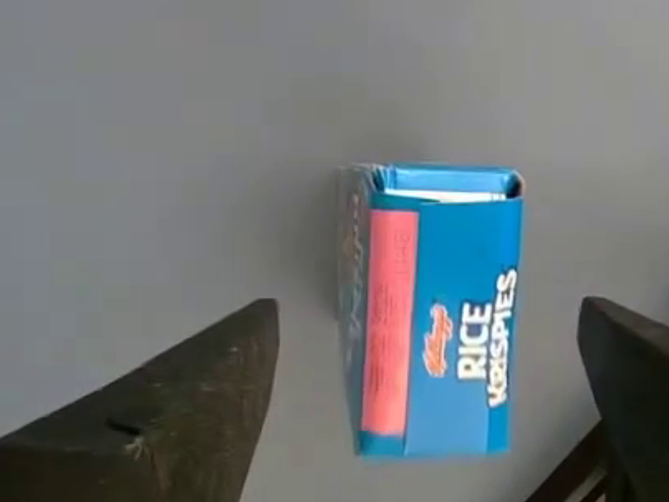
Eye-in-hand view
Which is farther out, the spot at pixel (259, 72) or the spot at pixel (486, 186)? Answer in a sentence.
Ranking the spot at pixel (259, 72) and the spot at pixel (486, 186) by depth, the farther comes out as the spot at pixel (259, 72).
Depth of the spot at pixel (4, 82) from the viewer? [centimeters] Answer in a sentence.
The camera's distance to the spot at pixel (4, 82) comes out to 24.4 cm.
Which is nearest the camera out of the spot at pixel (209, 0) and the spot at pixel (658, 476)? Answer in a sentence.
Comparing how far the spot at pixel (209, 0) and the spot at pixel (658, 476) are from the camera, the nearer is the spot at pixel (658, 476).
